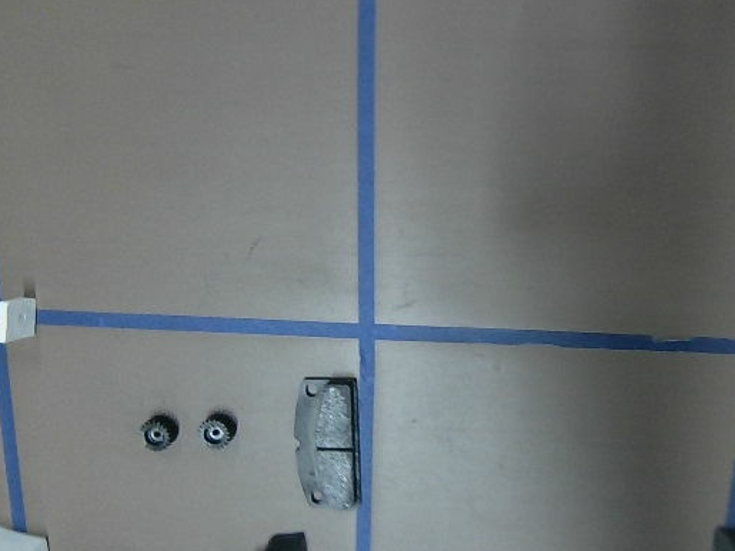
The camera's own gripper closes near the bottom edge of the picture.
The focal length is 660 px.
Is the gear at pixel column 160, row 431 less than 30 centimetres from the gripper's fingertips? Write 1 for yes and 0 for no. 0
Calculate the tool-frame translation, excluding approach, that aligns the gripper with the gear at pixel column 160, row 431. 21.1 centimetres left and 5.7 centimetres down
